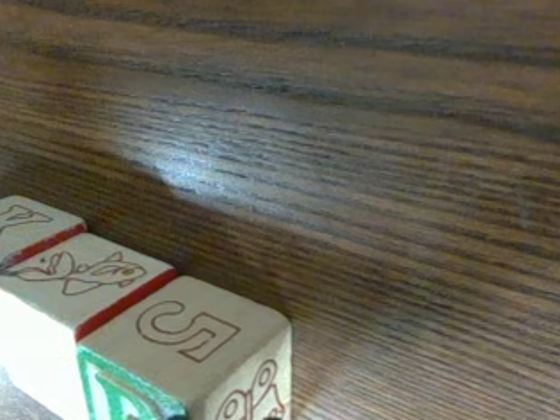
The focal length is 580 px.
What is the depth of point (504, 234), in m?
0.081
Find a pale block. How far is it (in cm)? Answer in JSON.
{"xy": [56, 296], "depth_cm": 11.7}
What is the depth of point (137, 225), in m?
0.133
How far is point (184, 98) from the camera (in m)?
0.109
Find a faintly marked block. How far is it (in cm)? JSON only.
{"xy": [189, 353], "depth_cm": 10.2}
